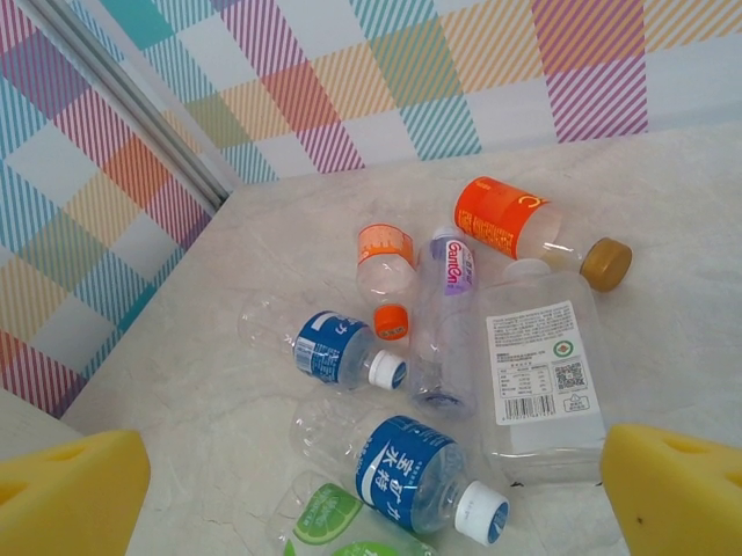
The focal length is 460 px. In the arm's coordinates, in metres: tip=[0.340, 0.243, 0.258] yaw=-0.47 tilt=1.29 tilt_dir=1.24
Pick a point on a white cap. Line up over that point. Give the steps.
White cap: at (482, 510)
Spot straight below the gripper: below the image
Gap right in the image: about -0.021 m
Gap up in the image: about 0.052 m
Image right, in the arm's axes = (cos(yaw), sin(yaw)) = (cos(-0.47), sin(-0.47)) = (0.892, -0.453)
Image up, in the arm's axes = (-sin(yaw), cos(yaw)) = (0.453, 0.892)
Move = gap right * image right + gap up * image up = -0.021 * (0.892, -0.453) + 0.052 * (0.453, 0.892) = (0.005, 0.056) m
Goal = tip + move = (0.340, 0.243) + (0.005, 0.056) = (0.345, 0.299) m
Length of the move = sqrt(0.005^2 + 0.056^2) = 0.056 m
Lined up to begin with (within 0.02 m)? 0.056 >= 0.02, so no
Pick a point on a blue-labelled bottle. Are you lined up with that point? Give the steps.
Blue-labelled bottle: at (331, 346)
Spot straight below the gripper: below the image
Gap right in the image: about -0.122 m
Gap up in the image: about 0.193 m
Image right, in the arm's axes = (cos(yaw), sin(yaw)) = (cos(-0.47), sin(-0.47)) = (0.892, -0.453)
Image up, in the arm's axes = (-sin(yaw), cos(yaw)) = (0.453, 0.892)
Move = gap right * image right + gap up * image up = -0.122 * (0.892, -0.453) + 0.193 * (0.453, 0.892) = (-0.021, 0.227) m
Goal = tip + move = (0.340, 0.243) + (-0.021, 0.227) = (0.319, 0.470) m
Length of the move = sqrt((-0.021)^2 + 0.227^2) = 0.228 m
Lined up (within 0.02 m)? 0.228 >= 0.02, so no
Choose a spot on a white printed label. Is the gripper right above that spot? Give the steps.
White printed label: at (542, 381)
Spot straight below the gripper: below the image
Gap right in the image: about 0.032 m
Gap up in the image: about 0.121 m
Image right, in the arm's axes = (cos(yaw), sin(yaw)) = (cos(-0.47), sin(-0.47)) = (0.892, -0.453)
Image up, in the arm's axes = (-sin(yaw), cos(yaw)) = (0.453, 0.892)
Move = gap right * image right + gap up * image up = 0.032 * (0.892, -0.453) + 0.121 * (0.453, 0.892) = (0.083, 0.093) m
Goal = tip + move = (0.340, 0.243) + (0.083, 0.093) = (0.423, 0.336) m
Length of the move = sqrt(0.083^2 + 0.093^2) = 0.125 m
Lined up (within 0.02 m)? 0.125 >= 0.02, so no
